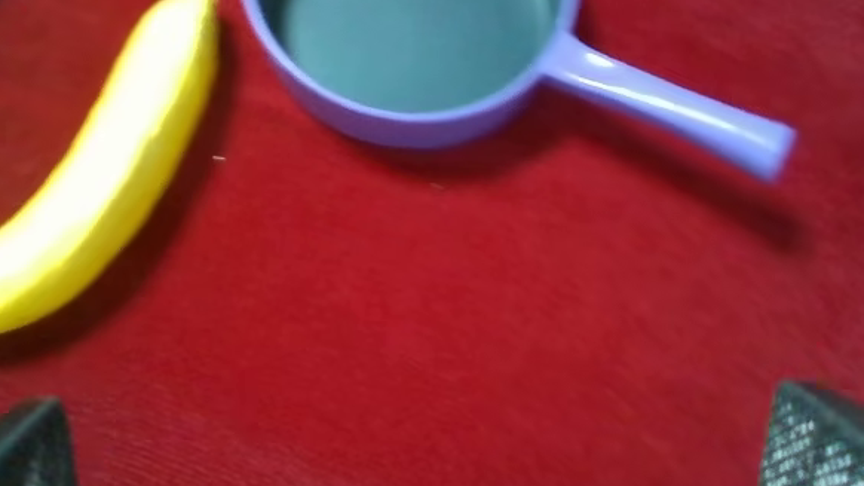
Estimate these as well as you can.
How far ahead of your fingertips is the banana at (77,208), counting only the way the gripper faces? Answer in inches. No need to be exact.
9 inches

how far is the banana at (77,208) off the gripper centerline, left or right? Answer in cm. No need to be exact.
12 centimeters to the left

